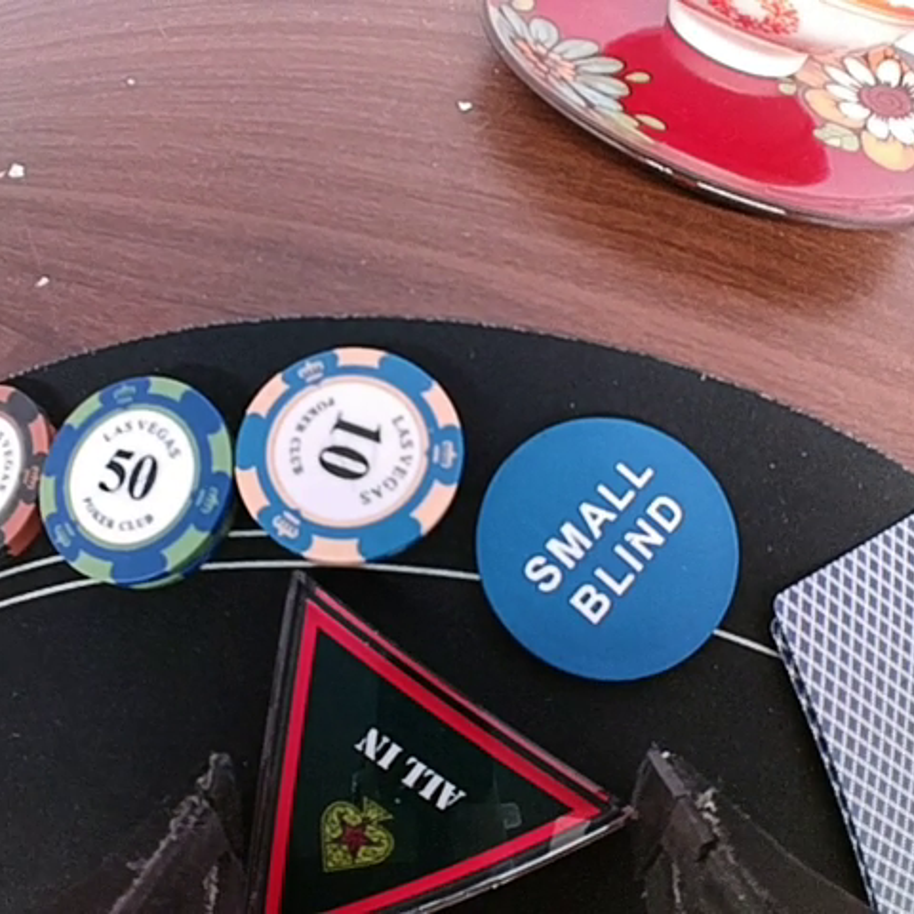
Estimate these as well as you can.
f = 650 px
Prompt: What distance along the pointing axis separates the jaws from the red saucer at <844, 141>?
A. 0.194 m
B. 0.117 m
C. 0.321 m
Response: B

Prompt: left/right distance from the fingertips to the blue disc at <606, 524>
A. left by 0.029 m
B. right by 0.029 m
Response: B

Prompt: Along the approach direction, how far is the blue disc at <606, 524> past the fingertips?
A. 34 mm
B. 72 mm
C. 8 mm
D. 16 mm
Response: A

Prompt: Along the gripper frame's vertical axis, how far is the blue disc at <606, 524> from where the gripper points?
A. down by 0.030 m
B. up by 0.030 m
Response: B

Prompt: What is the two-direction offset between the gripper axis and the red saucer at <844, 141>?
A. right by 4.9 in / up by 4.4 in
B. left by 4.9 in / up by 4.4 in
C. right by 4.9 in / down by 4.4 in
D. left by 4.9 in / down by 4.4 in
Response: A

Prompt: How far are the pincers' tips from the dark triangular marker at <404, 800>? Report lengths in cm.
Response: 0.6 cm

